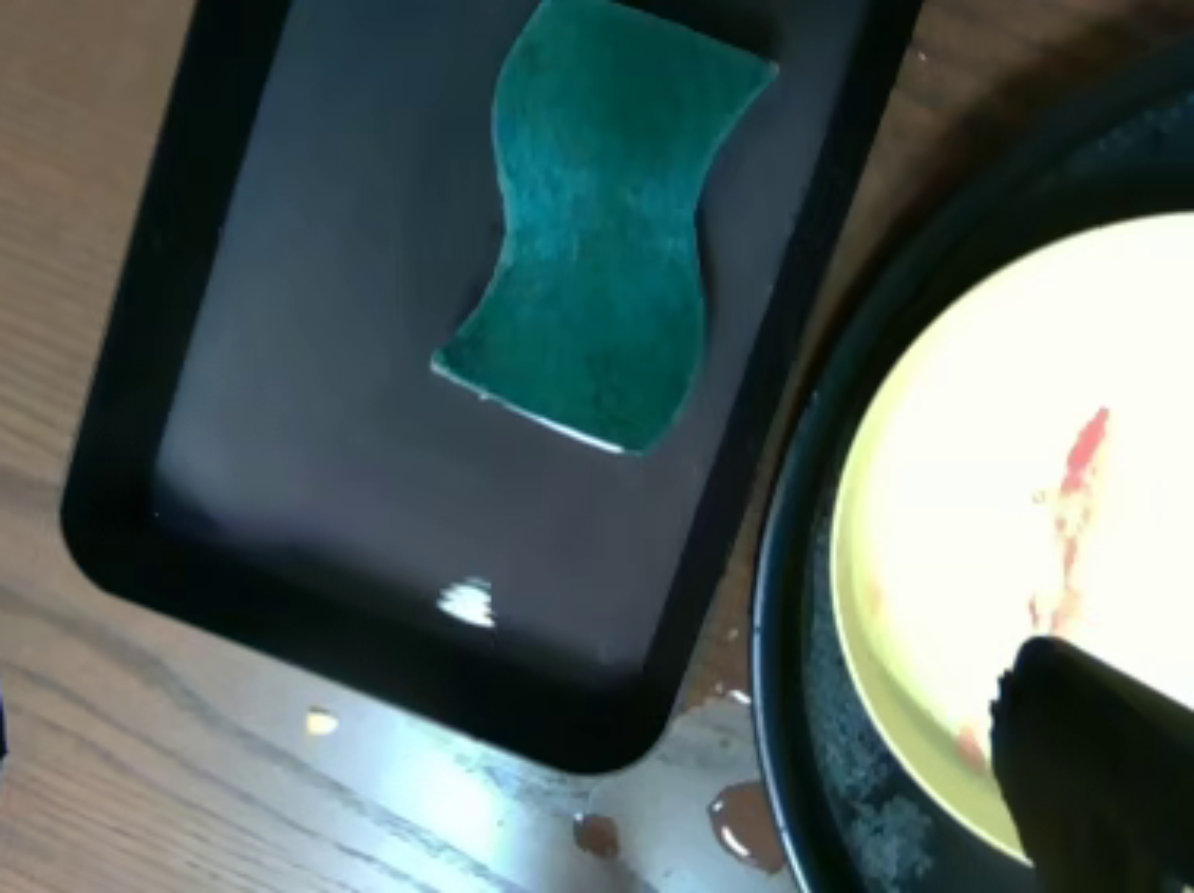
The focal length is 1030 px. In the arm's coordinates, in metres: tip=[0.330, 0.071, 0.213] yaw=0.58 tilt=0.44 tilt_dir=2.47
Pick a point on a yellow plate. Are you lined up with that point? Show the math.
Yellow plate: at (1176, 463)
Going straight down, the gripper lands at: (596, 422)
Offset right in the image ≈ 0.160 m
Offset up in the image ≈ -0.011 m
Image right, in the arm's axes = (cos(yaw), sin(yaw)) = (cos(0.58), sin(0.58)) = (0.836, 0.548)
Image up, in the arm's axes = (-sin(yaw), cos(yaw)) = (-0.548, 0.836)
Move = offset right · image right + offset up · image up = 0.160 · (0.836, 0.548) + (-0.011) · (-0.548, 0.836) = (0.140, 0.078) m
Target = tip + move = (0.330, 0.071) + (0.140, 0.078) = (0.470, 0.149) m
Length of the move = √(0.140² + 0.078²) = 0.160 m
Lined up (within 0.02 m)? 0.160 ≥ 0.02, so no
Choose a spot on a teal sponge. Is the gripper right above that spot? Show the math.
Teal sponge: at (628, 90)
Going straight down, the gripper lands at: (596, 422)
Offset right in the image ≈ 0.007 m
Offset up in the image ≈ 0.091 m
Image right, in the arm's axes = (cos(yaw), sin(yaw)) = (cos(0.58), sin(0.58)) = (0.836, 0.548)
Image up, in the arm's axes = (-sin(yaw), cos(yaw)) = (-0.548, 0.836)
Move = offset right · image right + offset up · image up = 0.007 · (0.836, 0.548) + 0.091 · (-0.548, 0.836) = (-0.044, 0.080) m
Target = tip + move = (0.330, 0.071) + (-0.044, 0.080) = (0.286, 0.151) m
Length of the move = √((-0.044)² + 0.080²) = 0.091 m
Lined up (within 0.02 m)? 0.091 ≥ 0.02, so no
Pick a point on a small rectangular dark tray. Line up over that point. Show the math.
Small rectangular dark tray: at (334, 511)
Going straight down, the gripper lands at: (596, 422)
Offset right in the image ≈ -0.086 m
Offset up in the image ≈ -0.036 m
Image right, in the arm's axes = (cos(yaw), sin(yaw)) = (cos(0.58), sin(0.58)) = (0.836, 0.548)
Image up, in the arm's axes = (-sin(yaw), cos(yaw)) = (-0.548, 0.836)
Move = offset right · image right + offset up · image up = -0.086 · (0.836, 0.548) + (-0.036) · (-0.548, 0.836) = (-0.052, -0.077) m
Target = tip + move = (0.330, 0.071) + (-0.052, -0.077) = (0.278, -0.006) m
Length of the move = √((-0.052)² + (-0.077)²) = 0.093 m
Lined up to begin with (within 0.02 m)? 0.093 ≥ 0.02, so no
